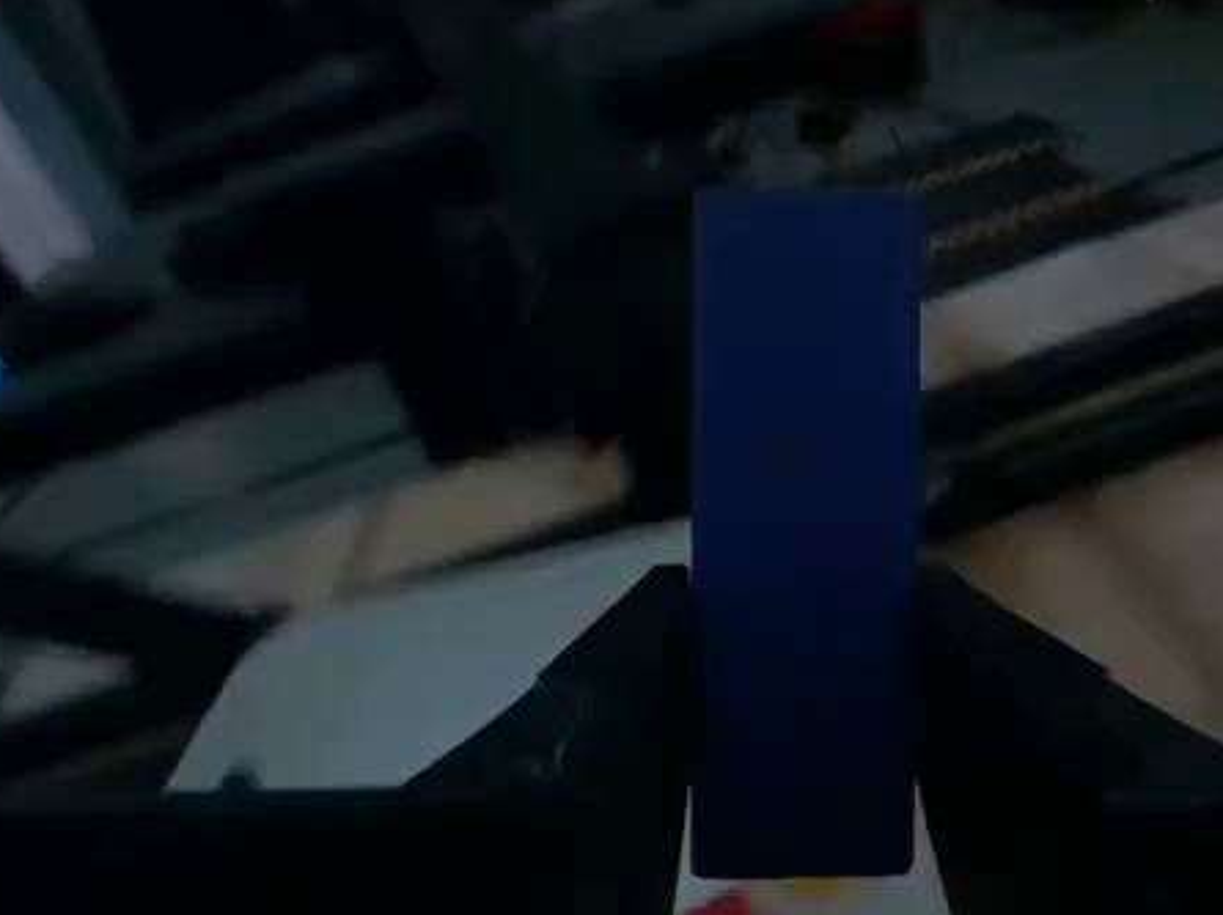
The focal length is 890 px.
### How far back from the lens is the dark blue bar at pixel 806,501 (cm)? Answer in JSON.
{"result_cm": 8.9}

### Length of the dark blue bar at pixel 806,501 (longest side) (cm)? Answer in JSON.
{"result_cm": 7.0}

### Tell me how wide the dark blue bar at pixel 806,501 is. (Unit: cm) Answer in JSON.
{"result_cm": 2.2}

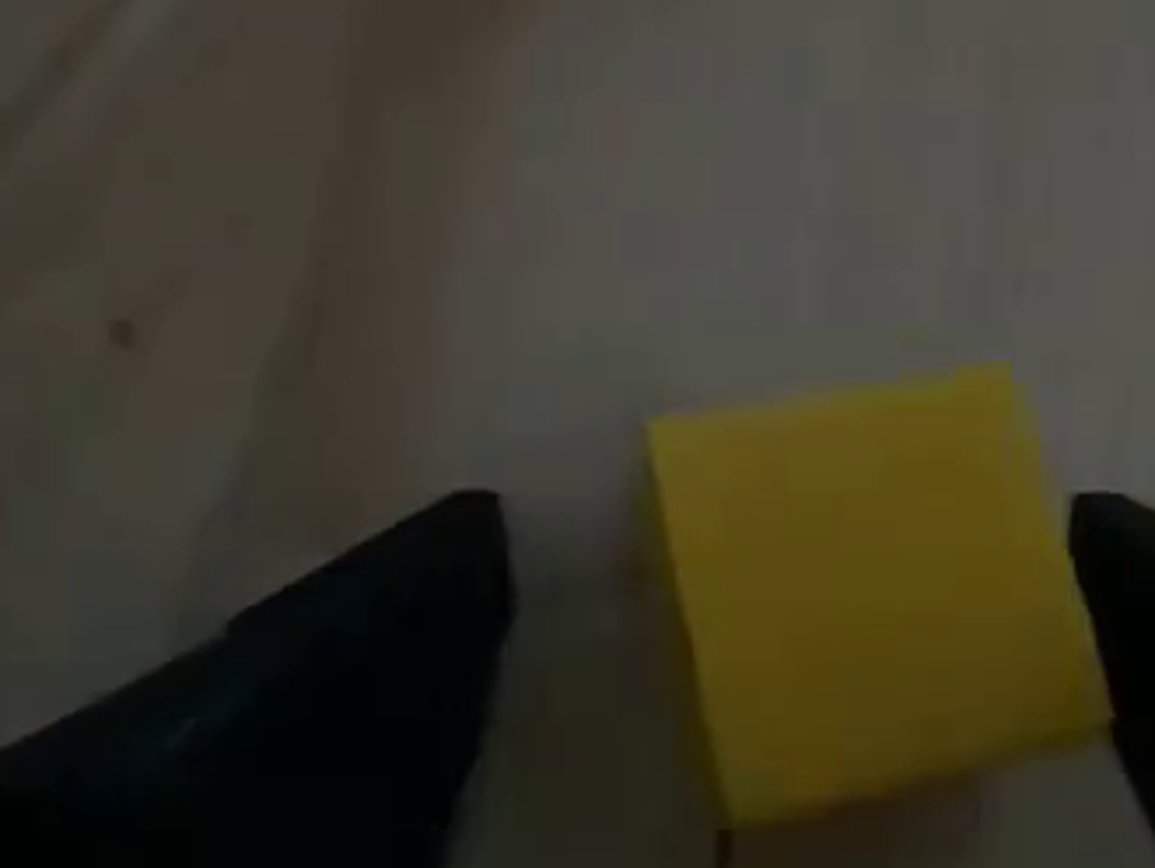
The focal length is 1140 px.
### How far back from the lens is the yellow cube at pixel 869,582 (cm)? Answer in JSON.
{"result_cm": 8.8}

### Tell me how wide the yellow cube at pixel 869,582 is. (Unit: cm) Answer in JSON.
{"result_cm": 3.1}

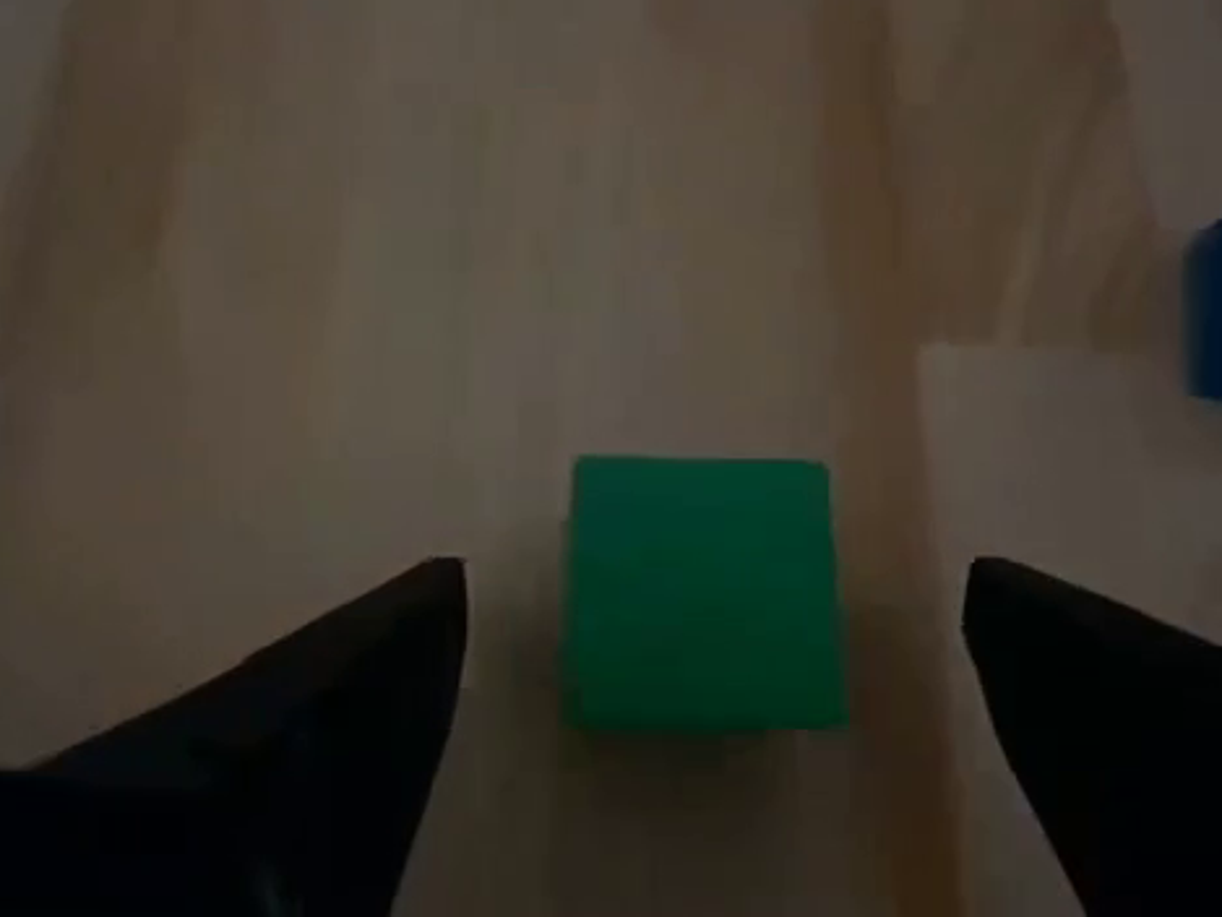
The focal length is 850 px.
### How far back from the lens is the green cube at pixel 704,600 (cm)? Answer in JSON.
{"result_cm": 9.2}

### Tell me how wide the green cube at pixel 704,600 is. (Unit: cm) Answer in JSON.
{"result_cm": 3.0}

